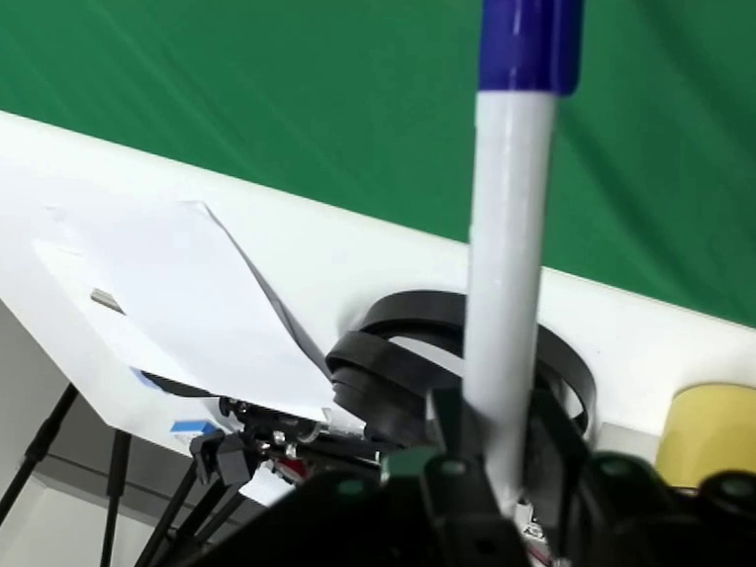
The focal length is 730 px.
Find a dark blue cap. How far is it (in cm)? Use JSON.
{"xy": [519, 57], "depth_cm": 13.0}
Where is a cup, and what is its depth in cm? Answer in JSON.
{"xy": [734, 428], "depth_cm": 46.4}
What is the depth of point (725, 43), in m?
0.274
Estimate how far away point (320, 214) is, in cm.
50.0
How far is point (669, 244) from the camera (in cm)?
37.1
